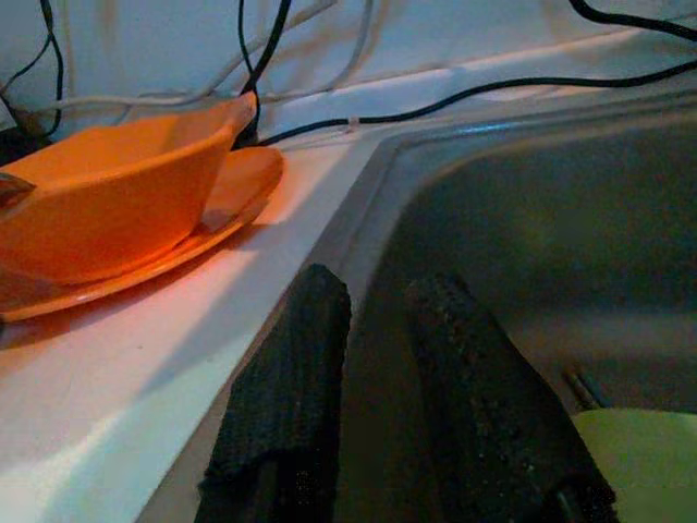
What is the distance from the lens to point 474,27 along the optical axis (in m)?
0.35

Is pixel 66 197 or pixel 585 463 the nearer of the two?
pixel 585 463

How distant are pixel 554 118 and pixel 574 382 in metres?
0.18

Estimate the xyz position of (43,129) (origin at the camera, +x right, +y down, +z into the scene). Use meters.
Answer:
(-0.346, -0.144, 0.494)

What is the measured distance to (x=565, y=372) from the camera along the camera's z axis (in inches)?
12.04

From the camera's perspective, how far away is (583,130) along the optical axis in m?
0.28

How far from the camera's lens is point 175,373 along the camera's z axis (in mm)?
159

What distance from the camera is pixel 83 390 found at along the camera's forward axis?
0.527ft

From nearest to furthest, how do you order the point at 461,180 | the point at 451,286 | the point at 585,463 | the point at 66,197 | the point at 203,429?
the point at 585,463 → the point at 451,286 → the point at 203,429 → the point at 66,197 → the point at 461,180

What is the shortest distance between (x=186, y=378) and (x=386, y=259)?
0.323ft

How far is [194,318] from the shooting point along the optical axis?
0.617ft

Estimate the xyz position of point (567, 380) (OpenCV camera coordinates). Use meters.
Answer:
(0.153, 0.086, 0.301)

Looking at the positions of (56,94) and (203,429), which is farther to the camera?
(56,94)

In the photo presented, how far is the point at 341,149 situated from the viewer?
0.36m

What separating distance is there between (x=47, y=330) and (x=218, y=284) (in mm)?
84

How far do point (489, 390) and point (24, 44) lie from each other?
0.58m

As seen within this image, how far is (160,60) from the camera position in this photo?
0.42 m

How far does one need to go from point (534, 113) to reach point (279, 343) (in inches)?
11.83

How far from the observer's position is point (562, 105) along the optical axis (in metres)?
0.33

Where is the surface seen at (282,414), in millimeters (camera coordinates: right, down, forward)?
(-9, 22, 61)

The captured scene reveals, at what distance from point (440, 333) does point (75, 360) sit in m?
0.17

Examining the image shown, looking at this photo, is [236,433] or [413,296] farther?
[413,296]

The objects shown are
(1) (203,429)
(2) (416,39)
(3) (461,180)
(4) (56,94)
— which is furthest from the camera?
(4) (56,94)
